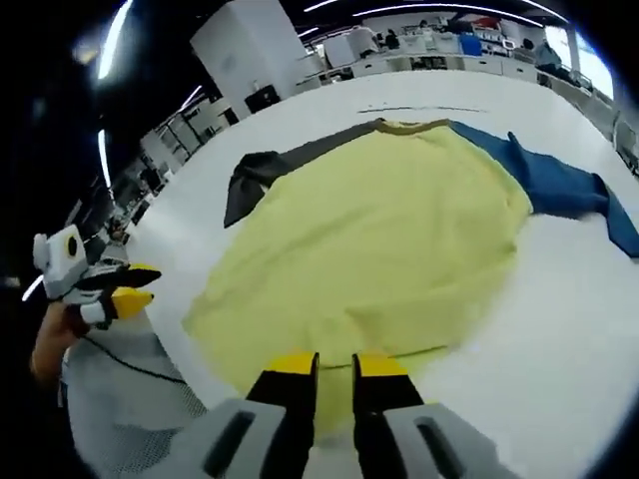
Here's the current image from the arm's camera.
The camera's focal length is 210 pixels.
**Of point x=387, y=126 and point x=497, y=355, which sits deeper in the scene?**
Point x=387, y=126 is further away.

**What's the z-distance of point x=231, y=267 from the camera?**
Approximately 238 mm.

**Depth-wise, point x=321, y=254 or point x=326, y=146: which comes first?**
It looks like point x=321, y=254 is nearer.

**Need depth of point x=311, y=246 from the camera.**
About 205 mm from the camera.

**Check whether the distance from the camera to point x=311, y=251 is below 100 mm.**
No.

**Point x=231, y=267 is how far from point x=326, y=146?**
Around 244 mm, point to point.

